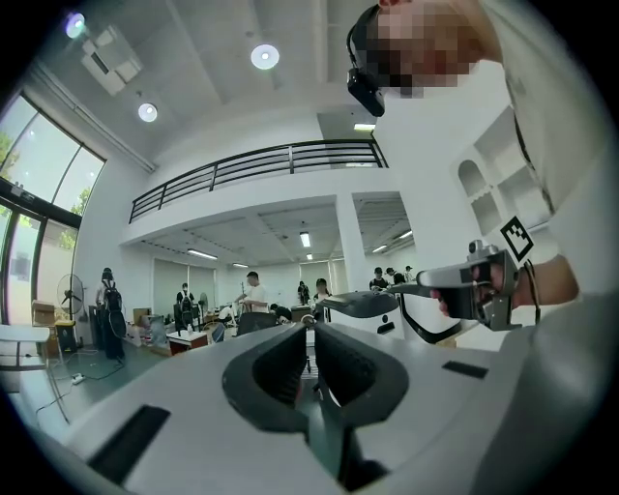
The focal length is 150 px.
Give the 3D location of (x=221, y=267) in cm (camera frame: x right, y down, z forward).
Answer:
(-413.9, 84.8, 634.3)

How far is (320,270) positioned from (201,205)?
5.180 metres

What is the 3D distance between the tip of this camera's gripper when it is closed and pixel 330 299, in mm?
1139

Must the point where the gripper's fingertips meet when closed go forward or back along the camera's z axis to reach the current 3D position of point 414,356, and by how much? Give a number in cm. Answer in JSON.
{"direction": "back", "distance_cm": 5.7}

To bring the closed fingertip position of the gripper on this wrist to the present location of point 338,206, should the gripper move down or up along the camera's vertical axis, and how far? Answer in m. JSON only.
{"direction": "up", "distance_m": 0.668}

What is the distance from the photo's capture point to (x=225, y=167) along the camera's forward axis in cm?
253.5

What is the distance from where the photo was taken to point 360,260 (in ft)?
6.012

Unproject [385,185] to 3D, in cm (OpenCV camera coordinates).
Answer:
(119.9, -100.1, 200.2)

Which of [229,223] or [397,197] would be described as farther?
[229,223]

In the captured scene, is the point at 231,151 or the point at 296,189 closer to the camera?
the point at 296,189

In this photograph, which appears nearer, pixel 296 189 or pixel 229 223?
pixel 296 189

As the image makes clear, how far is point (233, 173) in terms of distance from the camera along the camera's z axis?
2492 mm

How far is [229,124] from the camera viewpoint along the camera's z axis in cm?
288.7

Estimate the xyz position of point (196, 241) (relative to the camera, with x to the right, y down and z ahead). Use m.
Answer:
(-3.264, -0.246, 3.692)

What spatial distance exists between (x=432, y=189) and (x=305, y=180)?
1687mm

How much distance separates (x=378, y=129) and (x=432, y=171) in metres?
1.582

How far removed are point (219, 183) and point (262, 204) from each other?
1.264 metres

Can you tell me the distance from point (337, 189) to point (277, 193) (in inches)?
34.86

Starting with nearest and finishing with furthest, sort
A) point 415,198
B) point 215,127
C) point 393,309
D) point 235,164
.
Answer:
point 393,309 < point 415,198 < point 235,164 < point 215,127

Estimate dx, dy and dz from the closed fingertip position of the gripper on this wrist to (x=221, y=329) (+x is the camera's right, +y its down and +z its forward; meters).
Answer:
(-0.987, 0.857, 1.295)

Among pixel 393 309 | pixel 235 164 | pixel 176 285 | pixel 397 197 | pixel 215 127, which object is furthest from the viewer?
pixel 176 285

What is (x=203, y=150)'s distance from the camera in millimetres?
2820

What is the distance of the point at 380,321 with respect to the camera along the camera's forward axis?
2.842 ft

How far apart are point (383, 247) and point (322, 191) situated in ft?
17.175

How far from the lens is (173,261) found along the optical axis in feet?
14.409

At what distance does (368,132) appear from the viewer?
12.443 ft

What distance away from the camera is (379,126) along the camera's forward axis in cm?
199.1
